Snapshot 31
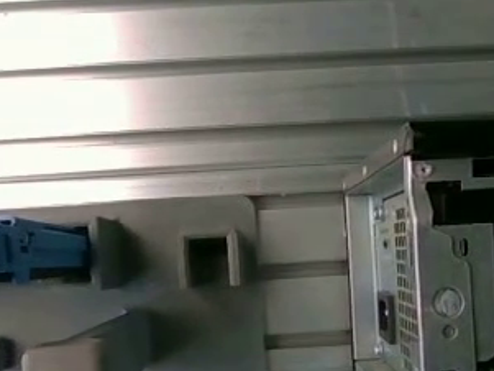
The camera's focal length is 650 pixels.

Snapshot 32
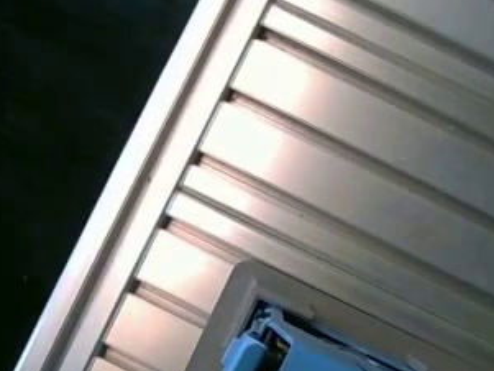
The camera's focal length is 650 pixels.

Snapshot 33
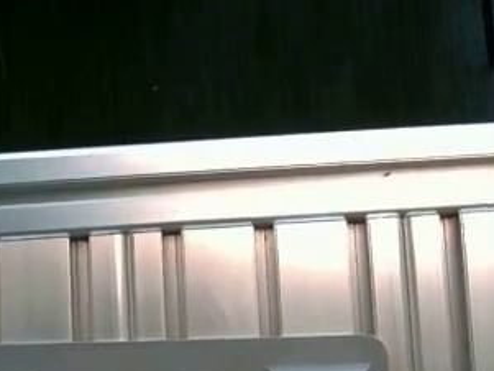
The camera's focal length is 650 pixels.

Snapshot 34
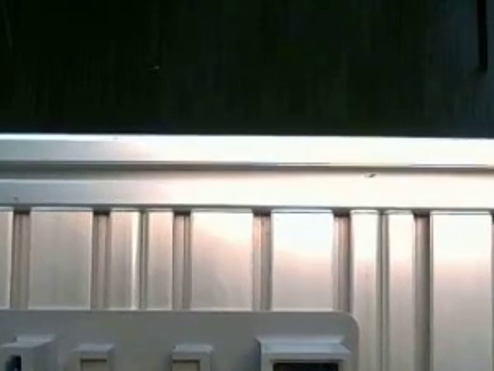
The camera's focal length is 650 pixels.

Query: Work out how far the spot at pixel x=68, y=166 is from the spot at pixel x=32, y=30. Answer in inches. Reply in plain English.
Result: The distance of the spot at pixel x=68, y=166 from the spot at pixel x=32, y=30 is about 36.9 inches.
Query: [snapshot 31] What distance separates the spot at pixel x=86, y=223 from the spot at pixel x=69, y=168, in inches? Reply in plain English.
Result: A string stretched from the spot at pixel x=86, y=223 to the spot at pixel x=69, y=168 would measure 2.3 inches.
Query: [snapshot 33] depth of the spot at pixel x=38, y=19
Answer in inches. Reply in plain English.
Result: Seen from the camera, the spot at pixel x=38, y=19 lies at a depth of 45.4 inches.
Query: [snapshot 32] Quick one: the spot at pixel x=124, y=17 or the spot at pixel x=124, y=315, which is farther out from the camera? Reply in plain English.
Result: Given the spot at pixel x=124, y=315 and the spot at pixel x=124, y=17, the farther one from the lens is the spot at pixel x=124, y=17.
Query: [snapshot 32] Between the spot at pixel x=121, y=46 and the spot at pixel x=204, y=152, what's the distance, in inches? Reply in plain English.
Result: The actual distance between the spot at pixel x=121, y=46 and the spot at pixel x=204, y=152 is close to 35.0 inches.
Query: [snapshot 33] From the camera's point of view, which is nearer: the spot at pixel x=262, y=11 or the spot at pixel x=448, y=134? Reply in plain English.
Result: Of the spot at pixel x=262, y=11 and the spot at pixel x=448, y=134, the lower depth value goes to the spot at pixel x=448, y=134.
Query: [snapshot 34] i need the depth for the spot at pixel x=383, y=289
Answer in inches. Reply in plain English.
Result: The distance from the camera to the spot at pixel x=383, y=289 comes out to 12.5 inches.
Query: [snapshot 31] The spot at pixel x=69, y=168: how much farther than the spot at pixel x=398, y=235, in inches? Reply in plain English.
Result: The extra depth of the spot at pixel x=69, y=168 over the spot at pixel x=398, y=235 is 3.2 inches.
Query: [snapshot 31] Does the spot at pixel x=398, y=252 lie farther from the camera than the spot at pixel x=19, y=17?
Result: no
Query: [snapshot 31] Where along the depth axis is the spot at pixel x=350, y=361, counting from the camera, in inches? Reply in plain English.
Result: The depth at the spot at pixel x=350, y=361 is 14.2 inches.
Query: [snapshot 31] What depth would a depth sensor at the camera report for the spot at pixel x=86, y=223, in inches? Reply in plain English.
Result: From where the picture was taken, the spot at pixel x=86, y=223 is about 13.0 inches away.
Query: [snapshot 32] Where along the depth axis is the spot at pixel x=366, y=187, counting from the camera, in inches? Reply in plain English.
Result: The depth of the spot at pixel x=366, y=187 is 14.2 inches.
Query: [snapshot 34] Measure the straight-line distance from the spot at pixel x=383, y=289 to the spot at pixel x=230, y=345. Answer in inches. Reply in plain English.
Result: The vector from the spot at pixel x=383, y=289 to the spot at pixel x=230, y=345 has a length of 3.2 inches.
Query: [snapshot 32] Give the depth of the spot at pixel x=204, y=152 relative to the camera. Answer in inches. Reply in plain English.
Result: The picture puts the spot at pixel x=204, y=152 at a depth of 14.5 inches.
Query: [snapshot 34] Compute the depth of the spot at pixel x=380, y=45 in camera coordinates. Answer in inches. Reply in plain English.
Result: The spot at pixel x=380, y=45 is at a depth of 45.4 inches.
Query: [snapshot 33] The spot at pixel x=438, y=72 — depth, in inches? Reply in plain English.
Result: The estimated depth of the spot at pixel x=438, y=72 from the camera is 43.2 inches.
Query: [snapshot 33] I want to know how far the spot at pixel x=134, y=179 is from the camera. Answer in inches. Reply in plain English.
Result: The z-distance from the camera to the spot at pixel x=134, y=179 is 11.1 inches.
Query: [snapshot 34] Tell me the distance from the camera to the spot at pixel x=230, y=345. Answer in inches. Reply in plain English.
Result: Relative to the camera, the spot at pixel x=230, y=345 sits at a depth of 12.0 inches.
